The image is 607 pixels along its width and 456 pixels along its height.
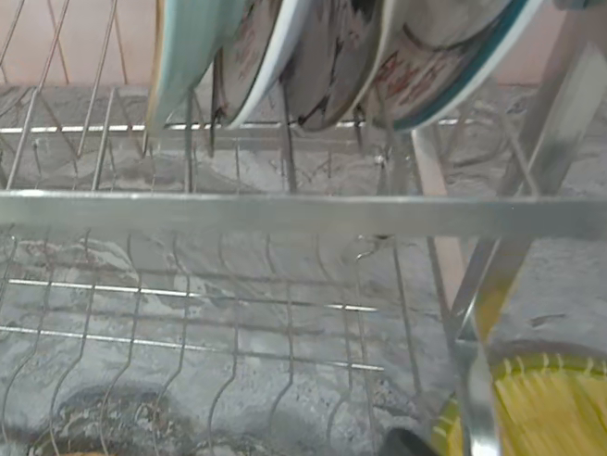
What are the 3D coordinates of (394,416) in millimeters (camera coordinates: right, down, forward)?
(48, 108, 469)

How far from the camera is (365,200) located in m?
0.14

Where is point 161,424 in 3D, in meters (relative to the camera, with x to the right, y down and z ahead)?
(-0.099, 0.125, 0.446)

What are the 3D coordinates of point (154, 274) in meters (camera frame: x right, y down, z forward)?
(-0.119, 0.037, 0.507)

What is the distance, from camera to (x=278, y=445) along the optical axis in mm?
449

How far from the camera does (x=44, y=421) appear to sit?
0.43m

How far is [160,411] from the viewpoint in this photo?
1.475 feet

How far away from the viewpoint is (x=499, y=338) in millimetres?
505

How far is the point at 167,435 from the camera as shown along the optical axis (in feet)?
1.45

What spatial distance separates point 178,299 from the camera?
19.59 inches

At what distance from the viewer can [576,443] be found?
461 millimetres

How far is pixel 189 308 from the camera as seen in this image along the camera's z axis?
0.49 m
